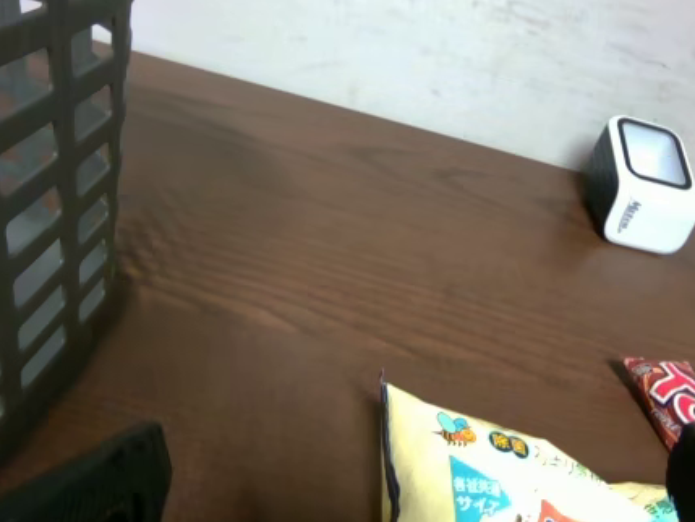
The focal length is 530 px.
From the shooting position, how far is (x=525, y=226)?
46.3 centimetres

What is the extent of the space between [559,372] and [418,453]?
17.0 cm

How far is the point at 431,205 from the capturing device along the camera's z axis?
0.457m

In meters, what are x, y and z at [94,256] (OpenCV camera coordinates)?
(-0.110, -0.002, 0.248)

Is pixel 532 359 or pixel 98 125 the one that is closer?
pixel 98 125

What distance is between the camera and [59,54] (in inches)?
6.26

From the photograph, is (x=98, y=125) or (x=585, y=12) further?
(x=585, y=12)

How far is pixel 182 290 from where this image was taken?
0.323m

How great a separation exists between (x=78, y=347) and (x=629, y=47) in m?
0.535

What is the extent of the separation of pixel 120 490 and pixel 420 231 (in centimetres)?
35.6

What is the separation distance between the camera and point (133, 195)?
0.385 meters

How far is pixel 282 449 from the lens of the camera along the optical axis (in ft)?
0.838

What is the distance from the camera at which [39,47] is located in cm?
14.9

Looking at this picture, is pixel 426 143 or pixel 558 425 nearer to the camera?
pixel 558 425

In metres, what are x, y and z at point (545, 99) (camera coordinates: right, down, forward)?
(0.210, -0.172, 0.539)

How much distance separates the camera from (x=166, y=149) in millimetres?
439

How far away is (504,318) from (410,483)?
0.190 metres
